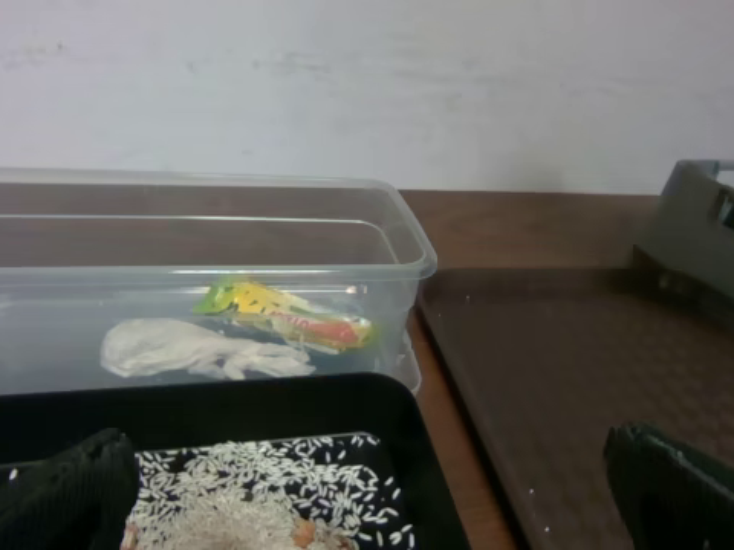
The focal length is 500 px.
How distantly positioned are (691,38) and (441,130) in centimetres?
33.5

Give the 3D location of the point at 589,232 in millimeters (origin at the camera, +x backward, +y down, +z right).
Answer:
(-590, -50, 265)

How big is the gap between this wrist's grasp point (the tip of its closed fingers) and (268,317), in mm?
189

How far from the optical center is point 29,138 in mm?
511

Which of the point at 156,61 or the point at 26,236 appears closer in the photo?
the point at 26,236

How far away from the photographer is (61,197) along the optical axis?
0.336m

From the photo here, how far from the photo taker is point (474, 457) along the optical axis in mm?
292

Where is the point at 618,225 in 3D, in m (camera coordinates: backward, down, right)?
(-0.617, -0.062, 0.314)

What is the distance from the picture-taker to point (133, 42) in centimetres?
48.7

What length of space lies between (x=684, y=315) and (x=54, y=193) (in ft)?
1.709

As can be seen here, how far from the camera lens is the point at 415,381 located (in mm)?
335

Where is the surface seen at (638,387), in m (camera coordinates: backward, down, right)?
(-0.359, 0.082, 0.198)

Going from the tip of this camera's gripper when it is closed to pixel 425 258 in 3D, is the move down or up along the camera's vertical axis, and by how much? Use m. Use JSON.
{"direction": "up", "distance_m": 0.043}

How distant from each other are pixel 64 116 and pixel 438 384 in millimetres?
463

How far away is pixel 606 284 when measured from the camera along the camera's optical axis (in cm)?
47.7

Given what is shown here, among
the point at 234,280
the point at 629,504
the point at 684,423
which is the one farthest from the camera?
the point at 684,423

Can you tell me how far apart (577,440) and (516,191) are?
0.426 m

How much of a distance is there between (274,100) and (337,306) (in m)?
0.348

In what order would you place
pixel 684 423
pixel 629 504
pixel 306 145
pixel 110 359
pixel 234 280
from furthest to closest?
pixel 306 145, pixel 684 423, pixel 110 359, pixel 234 280, pixel 629 504

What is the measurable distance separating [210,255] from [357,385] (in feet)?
0.550

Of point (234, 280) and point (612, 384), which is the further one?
point (612, 384)

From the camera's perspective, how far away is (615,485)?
90mm

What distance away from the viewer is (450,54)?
0.559 meters

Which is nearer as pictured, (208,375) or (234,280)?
(234,280)

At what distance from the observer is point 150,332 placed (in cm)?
28.4

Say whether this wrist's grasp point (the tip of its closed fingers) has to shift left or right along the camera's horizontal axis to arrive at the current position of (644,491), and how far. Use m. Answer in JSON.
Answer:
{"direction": "right", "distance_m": 0.045}

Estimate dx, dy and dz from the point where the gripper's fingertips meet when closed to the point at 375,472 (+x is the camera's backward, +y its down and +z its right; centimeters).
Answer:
(-17.9, 7.6, 0.5)
